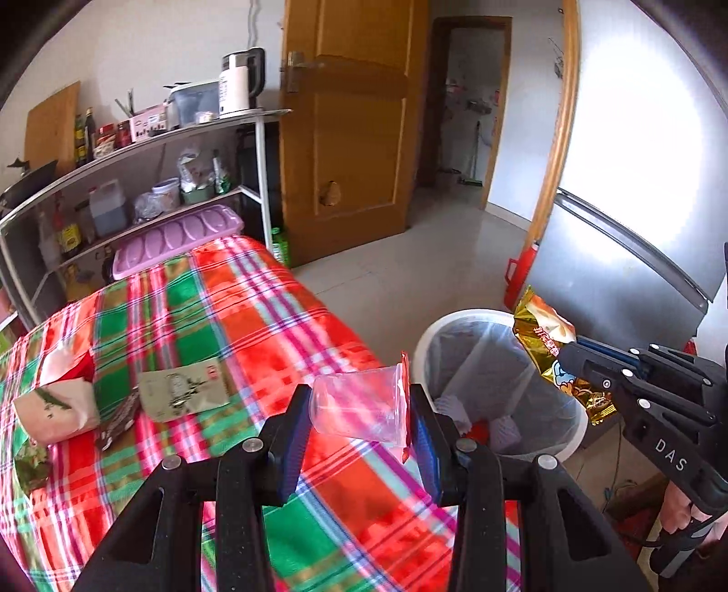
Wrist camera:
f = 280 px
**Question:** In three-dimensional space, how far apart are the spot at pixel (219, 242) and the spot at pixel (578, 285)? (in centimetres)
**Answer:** They're about 75.3cm apart.

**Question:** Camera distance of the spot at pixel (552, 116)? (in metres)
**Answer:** Around 1.346m.

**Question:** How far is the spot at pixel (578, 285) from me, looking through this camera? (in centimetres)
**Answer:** The spot at pixel (578, 285) sits about 51.6cm away.

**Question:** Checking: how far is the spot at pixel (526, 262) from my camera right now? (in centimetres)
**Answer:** I'd say 97.4cm.

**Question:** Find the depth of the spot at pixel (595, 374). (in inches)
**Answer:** Its depth is about 4.4in.

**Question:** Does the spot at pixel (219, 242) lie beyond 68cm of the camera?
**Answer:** No.

